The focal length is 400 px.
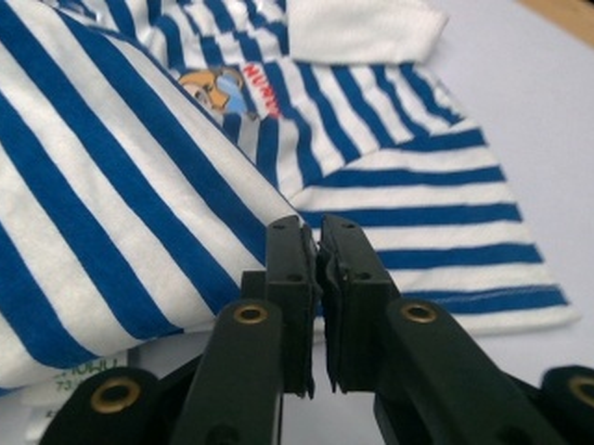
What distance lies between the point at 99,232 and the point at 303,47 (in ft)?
0.46

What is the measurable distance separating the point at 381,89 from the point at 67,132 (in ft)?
0.46

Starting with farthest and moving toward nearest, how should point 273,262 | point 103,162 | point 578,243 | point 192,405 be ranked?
point 578,243
point 103,162
point 273,262
point 192,405

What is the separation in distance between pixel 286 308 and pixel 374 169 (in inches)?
4.35

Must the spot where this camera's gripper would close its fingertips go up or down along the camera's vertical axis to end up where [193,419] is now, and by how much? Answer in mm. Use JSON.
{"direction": "down", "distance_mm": 17}

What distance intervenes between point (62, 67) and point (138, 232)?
0.06 metres

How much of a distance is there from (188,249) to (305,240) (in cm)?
3.0

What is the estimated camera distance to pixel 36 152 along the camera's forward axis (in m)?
0.12

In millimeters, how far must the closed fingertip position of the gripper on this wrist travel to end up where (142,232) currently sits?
50

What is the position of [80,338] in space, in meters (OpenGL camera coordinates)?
(-0.057, -0.030, -0.102)

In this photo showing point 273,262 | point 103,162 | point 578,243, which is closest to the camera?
point 273,262

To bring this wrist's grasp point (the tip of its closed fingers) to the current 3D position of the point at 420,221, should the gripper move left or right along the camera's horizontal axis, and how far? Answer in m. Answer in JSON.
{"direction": "right", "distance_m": 0.047}

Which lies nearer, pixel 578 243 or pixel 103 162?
pixel 103 162

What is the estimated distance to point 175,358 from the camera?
0.10 m

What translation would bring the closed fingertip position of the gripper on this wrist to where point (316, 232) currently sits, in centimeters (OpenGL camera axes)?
(0.4, 0.3, -3.5)

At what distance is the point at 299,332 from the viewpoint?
7.6 centimetres

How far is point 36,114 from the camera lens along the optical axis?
11.8cm

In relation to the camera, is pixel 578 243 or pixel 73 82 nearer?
pixel 73 82

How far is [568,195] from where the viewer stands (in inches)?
7.47

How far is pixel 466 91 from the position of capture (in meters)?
0.21

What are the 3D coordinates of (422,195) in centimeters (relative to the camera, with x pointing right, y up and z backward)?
(5.2, 1.1, -17.2)

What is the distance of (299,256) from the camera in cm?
8.5

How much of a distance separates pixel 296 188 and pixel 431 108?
0.282 feet

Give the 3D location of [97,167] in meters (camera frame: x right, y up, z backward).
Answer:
(-0.063, 0.017, -0.123)

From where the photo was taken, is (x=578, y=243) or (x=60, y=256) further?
(x=578, y=243)

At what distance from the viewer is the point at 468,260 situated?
161 mm

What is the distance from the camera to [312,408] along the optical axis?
0.405 ft
